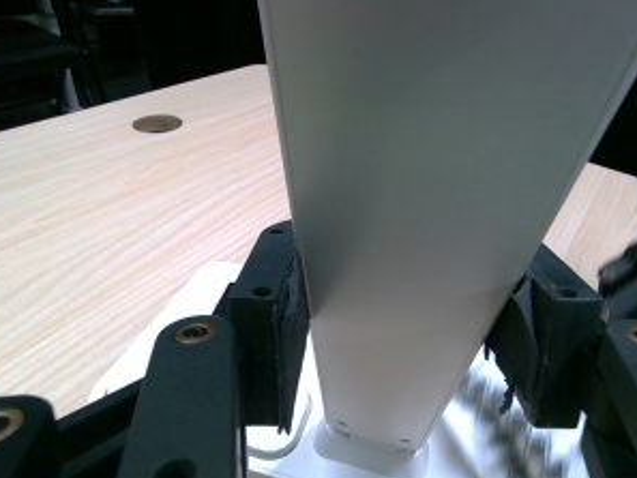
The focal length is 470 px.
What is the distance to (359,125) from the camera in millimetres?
60

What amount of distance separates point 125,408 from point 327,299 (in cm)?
4.0

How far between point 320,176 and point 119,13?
2007 mm

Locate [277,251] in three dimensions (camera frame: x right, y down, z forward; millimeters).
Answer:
(-8, 2, 92)

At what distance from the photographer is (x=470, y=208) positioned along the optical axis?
6.5 centimetres

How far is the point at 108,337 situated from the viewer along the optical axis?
263 millimetres

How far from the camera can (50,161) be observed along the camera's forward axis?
0.419 m

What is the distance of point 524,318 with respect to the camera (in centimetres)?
7.8

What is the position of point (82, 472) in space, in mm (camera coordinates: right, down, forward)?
(-31, 31, 63)

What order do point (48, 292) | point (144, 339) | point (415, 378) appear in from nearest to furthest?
1. point (415, 378)
2. point (144, 339)
3. point (48, 292)

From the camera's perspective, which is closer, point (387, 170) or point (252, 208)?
point (387, 170)

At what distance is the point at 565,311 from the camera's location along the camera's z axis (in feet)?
0.235

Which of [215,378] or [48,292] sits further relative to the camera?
[48,292]

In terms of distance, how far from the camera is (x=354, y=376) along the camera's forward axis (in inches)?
5.03

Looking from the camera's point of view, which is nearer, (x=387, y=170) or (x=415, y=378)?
(x=387, y=170)

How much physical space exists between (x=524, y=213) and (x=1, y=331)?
11.32 inches

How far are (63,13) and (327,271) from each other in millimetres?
1675

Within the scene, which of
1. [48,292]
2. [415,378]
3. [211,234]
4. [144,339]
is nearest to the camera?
[415,378]

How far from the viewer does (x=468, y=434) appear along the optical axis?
0.195 metres

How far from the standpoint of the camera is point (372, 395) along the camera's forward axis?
0.137 metres

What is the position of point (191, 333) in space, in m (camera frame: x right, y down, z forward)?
(-0.019, 0.015, 0.074)

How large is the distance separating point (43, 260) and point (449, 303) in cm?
30.4

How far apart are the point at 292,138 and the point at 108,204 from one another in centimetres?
34.3
